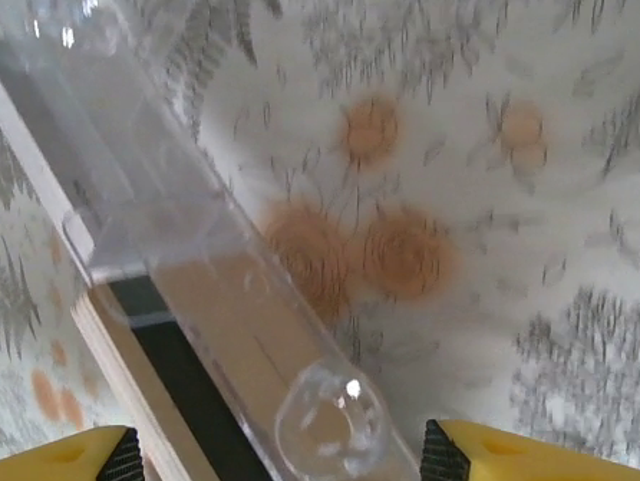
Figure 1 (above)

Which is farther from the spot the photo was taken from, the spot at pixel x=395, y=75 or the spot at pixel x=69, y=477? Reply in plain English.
For the spot at pixel x=395, y=75 versus the spot at pixel x=69, y=477, the deeper object is the spot at pixel x=395, y=75.
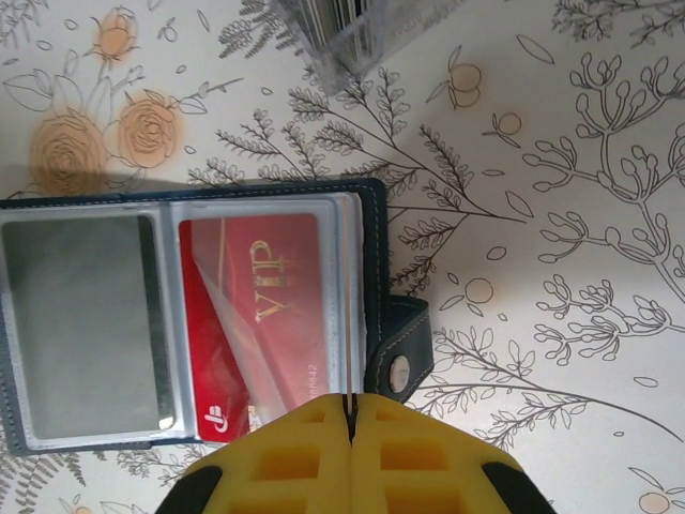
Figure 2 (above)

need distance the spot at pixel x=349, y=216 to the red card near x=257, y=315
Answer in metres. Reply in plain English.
From the spot at pixel x=349, y=216 to the red card near x=257, y=315 it is 0.048 m.
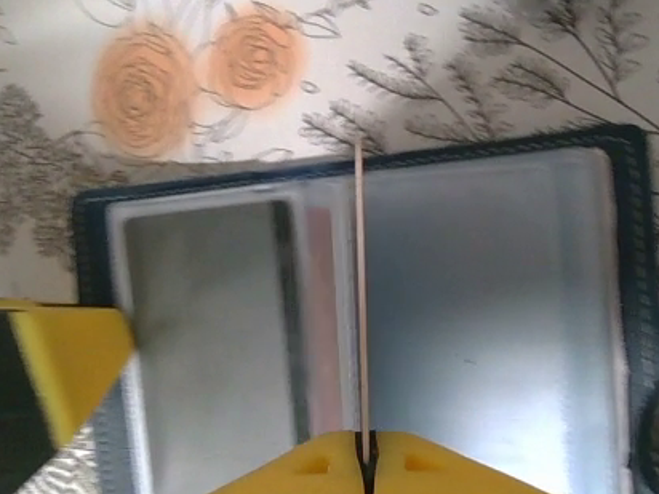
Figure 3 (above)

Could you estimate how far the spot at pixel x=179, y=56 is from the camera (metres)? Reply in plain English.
The camera sees the spot at pixel x=179, y=56 at a depth of 0.188 m.
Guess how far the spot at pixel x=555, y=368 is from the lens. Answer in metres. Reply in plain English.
From the lens, the spot at pixel x=555, y=368 is about 0.146 m away.
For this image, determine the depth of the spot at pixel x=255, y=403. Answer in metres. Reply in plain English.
Relative to the camera, the spot at pixel x=255, y=403 sits at a depth of 0.174 m.
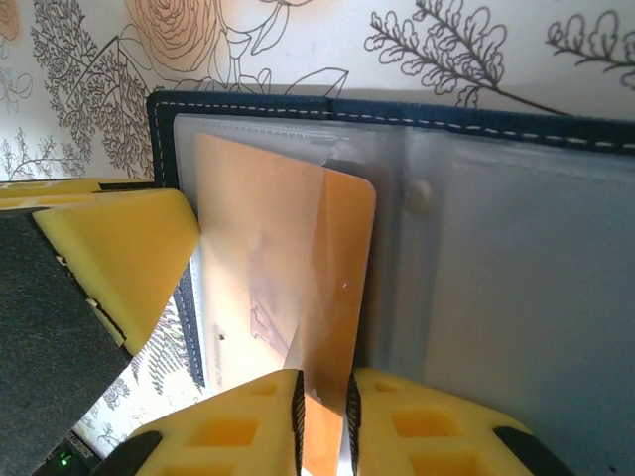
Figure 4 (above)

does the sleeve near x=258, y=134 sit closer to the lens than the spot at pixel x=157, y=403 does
Yes
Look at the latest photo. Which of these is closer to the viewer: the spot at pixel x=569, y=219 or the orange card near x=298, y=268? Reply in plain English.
The spot at pixel x=569, y=219 and the orange card near x=298, y=268 differ in depth, and the closer of them is the spot at pixel x=569, y=219.
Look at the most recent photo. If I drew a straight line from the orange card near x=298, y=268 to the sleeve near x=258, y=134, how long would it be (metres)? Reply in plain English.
The distance separating the orange card near x=298, y=268 and the sleeve near x=258, y=134 is roughly 0.031 m.
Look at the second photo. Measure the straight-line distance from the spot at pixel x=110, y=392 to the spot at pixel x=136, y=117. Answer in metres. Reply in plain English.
The distance of the spot at pixel x=110, y=392 from the spot at pixel x=136, y=117 is about 0.110 m.
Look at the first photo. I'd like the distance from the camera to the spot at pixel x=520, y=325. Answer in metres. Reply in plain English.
The depth of the spot at pixel x=520, y=325 is 0.157 m.
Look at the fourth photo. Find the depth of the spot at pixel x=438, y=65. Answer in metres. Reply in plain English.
The estimated depth of the spot at pixel x=438, y=65 from the camera is 0.066 m.
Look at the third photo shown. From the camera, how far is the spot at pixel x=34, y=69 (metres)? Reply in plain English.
The spot at pixel x=34, y=69 appears at a camera distance of 0.215 m.
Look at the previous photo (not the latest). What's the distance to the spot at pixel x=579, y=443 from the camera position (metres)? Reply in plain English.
The spot at pixel x=579, y=443 sits 0.147 m from the camera.
